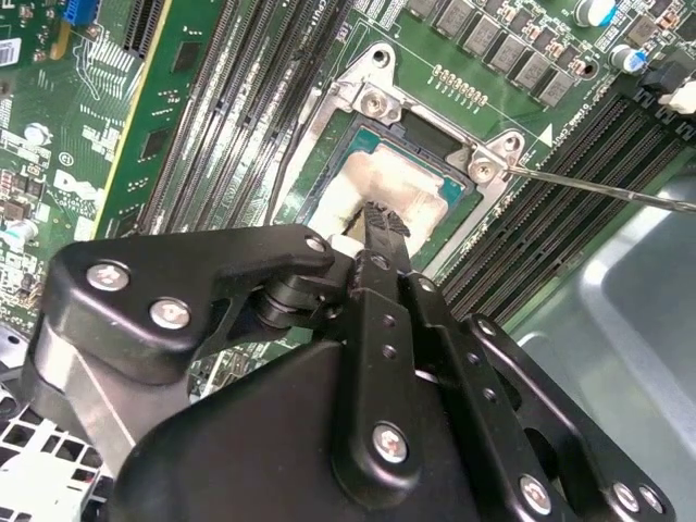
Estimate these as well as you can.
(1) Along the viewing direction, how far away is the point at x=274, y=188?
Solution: 0.163 metres
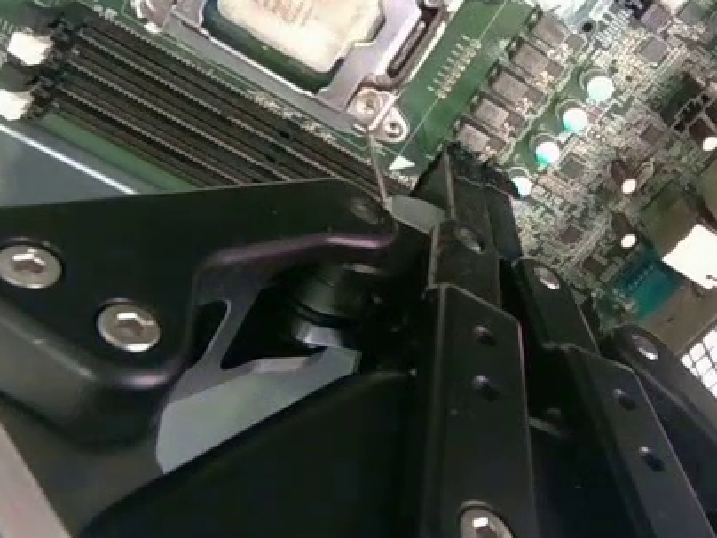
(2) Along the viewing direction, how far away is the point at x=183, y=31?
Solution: 0.214 metres
